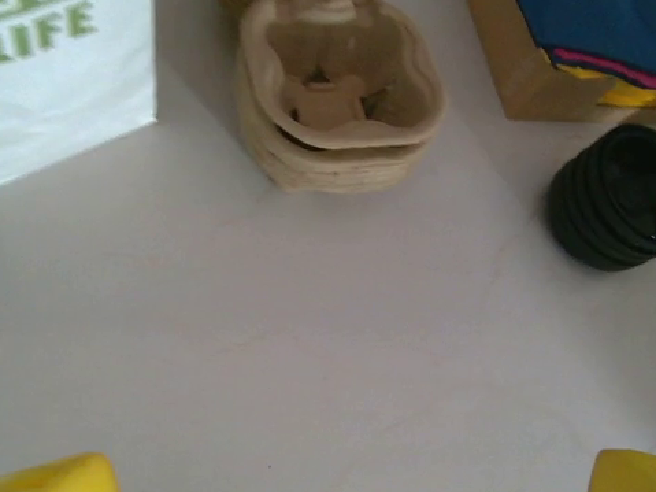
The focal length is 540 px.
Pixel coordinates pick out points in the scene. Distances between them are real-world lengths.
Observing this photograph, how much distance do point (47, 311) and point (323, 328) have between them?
14.7 centimetres

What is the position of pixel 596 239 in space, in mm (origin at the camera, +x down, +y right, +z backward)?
(-5, 177, -349)

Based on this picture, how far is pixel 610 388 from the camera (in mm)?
354

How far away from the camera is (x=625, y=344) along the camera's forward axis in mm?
372

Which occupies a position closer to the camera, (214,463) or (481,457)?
(214,463)

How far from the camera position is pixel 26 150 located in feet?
0.928

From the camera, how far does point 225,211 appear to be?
327 millimetres

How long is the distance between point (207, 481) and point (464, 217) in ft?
0.775

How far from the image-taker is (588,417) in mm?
340

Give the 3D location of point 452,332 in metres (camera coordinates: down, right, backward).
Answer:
(0.055, 0.079, -0.338)

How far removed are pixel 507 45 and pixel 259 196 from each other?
0.229 metres

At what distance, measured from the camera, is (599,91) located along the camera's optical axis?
40.4cm

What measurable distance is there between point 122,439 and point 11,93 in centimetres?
16.7

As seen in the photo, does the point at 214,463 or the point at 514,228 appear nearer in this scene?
the point at 214,463

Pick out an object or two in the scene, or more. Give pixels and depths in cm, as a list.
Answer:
- brown cardboard box (526, 77): 39.9 cm
- pale tabletop (315, 362): 30.5 cm

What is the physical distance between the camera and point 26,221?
292 mm

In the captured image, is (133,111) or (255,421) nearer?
(255,421)

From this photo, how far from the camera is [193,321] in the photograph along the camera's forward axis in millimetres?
296
